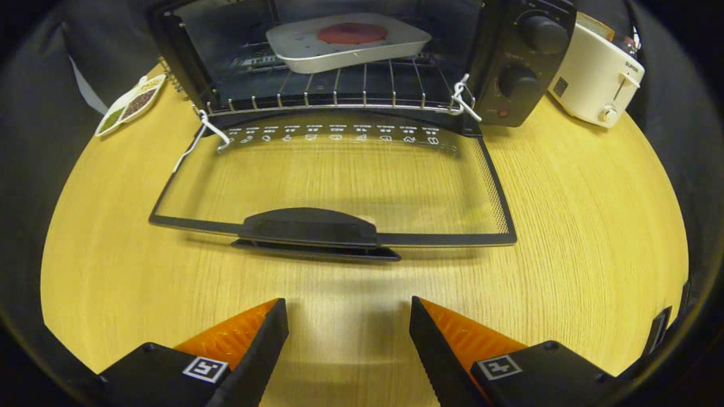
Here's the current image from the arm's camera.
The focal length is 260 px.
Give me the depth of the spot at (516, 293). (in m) I'd estimate 0.158 m.
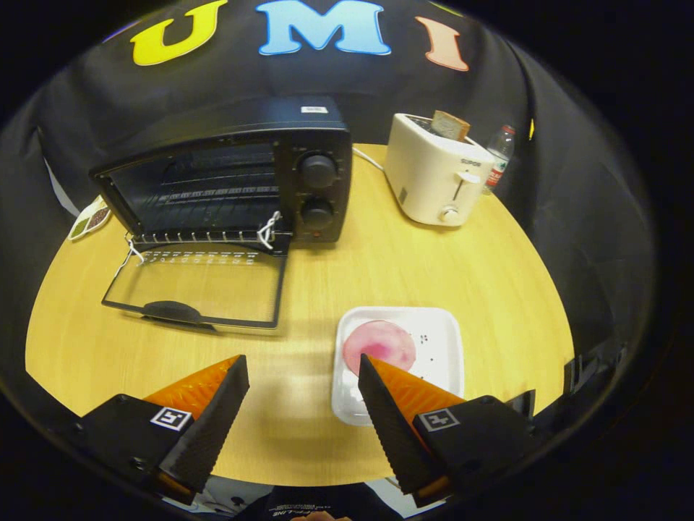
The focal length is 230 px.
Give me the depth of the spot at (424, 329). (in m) I'd estimate 0.270 m.
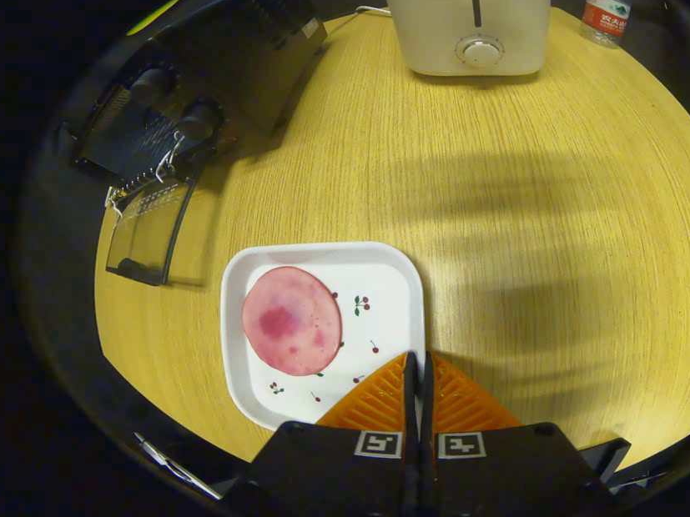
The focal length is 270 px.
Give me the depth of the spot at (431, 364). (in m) I'd estimate 0.120 m.
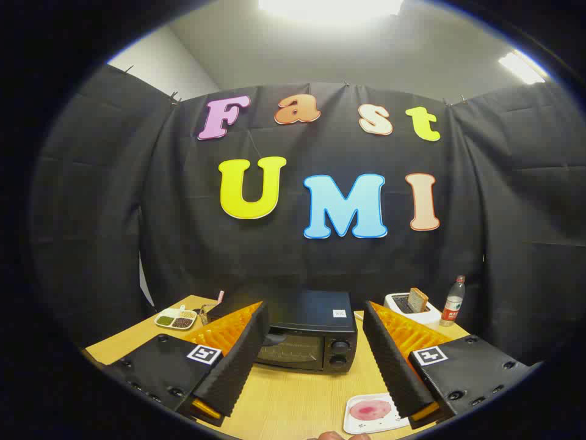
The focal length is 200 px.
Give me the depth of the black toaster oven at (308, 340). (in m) I'd estimate 0.315 m.
